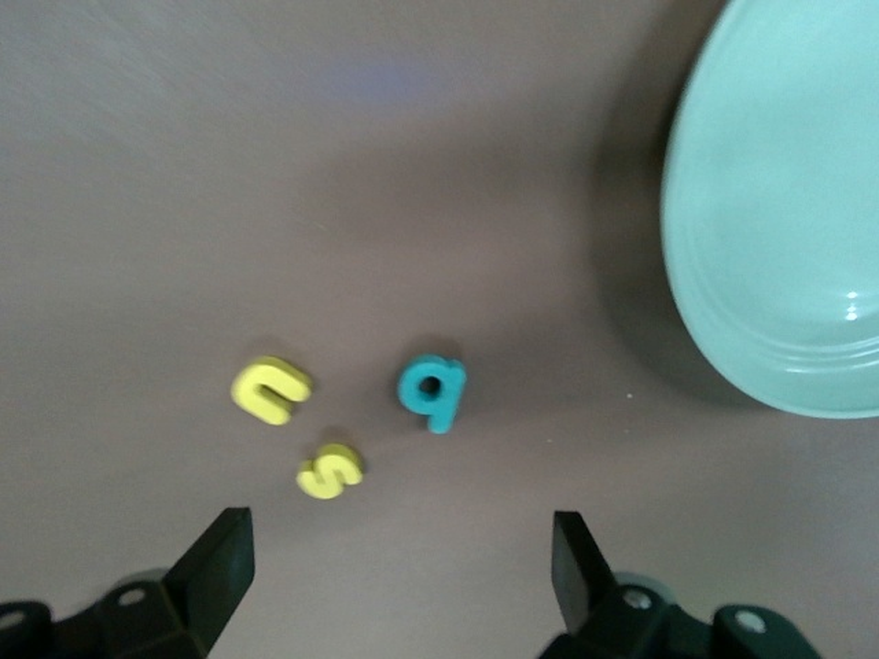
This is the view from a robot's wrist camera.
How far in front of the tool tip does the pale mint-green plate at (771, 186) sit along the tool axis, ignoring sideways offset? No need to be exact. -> 42 millimetres.
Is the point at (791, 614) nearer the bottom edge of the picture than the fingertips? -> Yes.
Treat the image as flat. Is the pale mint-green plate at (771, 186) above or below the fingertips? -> Above.
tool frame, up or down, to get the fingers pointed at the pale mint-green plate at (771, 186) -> Up.
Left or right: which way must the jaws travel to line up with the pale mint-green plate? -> Right.
